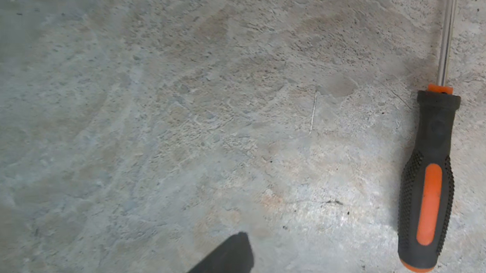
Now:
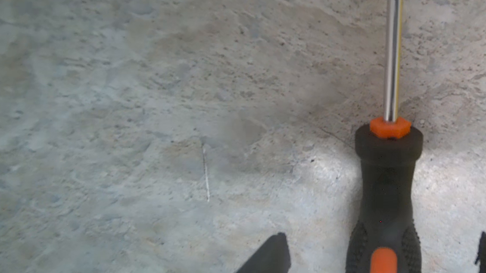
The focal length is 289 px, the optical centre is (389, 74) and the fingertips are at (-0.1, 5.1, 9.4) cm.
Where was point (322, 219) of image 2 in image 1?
[383, 158]
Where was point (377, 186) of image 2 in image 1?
[430, 127]
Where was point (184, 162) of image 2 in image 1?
[301, 102]
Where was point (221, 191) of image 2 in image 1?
[319, 127]
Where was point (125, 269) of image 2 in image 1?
[240, 179]
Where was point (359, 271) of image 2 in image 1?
[416, 180]
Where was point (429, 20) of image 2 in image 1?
[465, 31]
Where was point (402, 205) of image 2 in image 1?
[445, 141]
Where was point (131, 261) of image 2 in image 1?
[246, 173]
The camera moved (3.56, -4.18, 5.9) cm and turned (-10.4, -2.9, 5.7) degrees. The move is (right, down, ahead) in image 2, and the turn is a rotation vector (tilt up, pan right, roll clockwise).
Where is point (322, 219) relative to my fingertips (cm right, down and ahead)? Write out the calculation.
Match in image 1: (383, 158)
Lens distortion: small
With the camera's turn undone = (383, 158) rotated by (10.4, 2.9, -5.7) degrees = (403, 103)
Shift in y = 103 - 219 = -116 px
Pixels from centre = 103 - 74 = 29 px
Depth = (focal length * move down - pixels from centre * move ahead) / shift = (289 * (-4.18) - 29 * 5.9) / (-116) = (-1208.02 - 171.1) / (-116) = -1379.12 / (-116) = 11.9 cm
Right of the camera: about -2.7 cm
Down from the camera: about 5.6 cm
From the fingertips = (right, down, depth) - fingertips = (-2.7, 5.6, 11.9) - (-0.1, 5.1, 9.4) = (-2.6, 0.5, 2.5) cm
Between the fingers? no
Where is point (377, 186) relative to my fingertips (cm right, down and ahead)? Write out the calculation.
Match in image 1: (430, 127)
Lens distortion: small
With the camera's turn undone = (430, 127) rotated by (10.4, 2.9, -5.7) degrees = (447, 69)
Shift in y = 69 - 186 = -117 px
Pixels from centre = 69 - 74 = -5 px
Depth = (focal length * move down - pixels from centre * move ahead) / shift = (289 * (-4.18) - (-5) * 5.9) / (-117) = (-1208.02 - (-29.5)) / (-117) = -1178.52 / (-117) = 10.1 cm
Right of the camera: about -0.4 cm
Down from the camera: about 3.6 cm
From the fingertips = (right, down, depth) - fingertips = (-0.4, 3.6, 10.1) - (-0.1, 5.1, 9.4) = (-0.3, -1.5, 0.7) cm
Between the fingers? maybe
